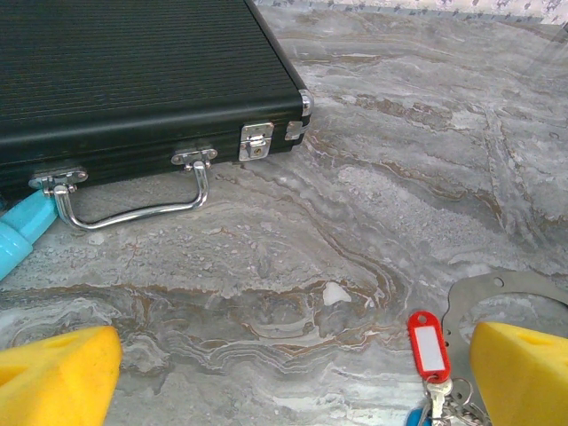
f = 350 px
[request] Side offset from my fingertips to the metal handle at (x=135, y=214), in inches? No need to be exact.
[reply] Left 5 inches
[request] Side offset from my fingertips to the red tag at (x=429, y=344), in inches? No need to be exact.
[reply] Right 4 inches
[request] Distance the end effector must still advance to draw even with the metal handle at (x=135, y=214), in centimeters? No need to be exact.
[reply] 16 centimeters
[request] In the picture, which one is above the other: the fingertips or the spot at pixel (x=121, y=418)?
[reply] The fingertips
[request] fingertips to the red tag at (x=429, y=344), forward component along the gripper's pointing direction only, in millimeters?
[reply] 120 millimeters
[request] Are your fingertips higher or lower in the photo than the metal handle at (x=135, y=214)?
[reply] Lower
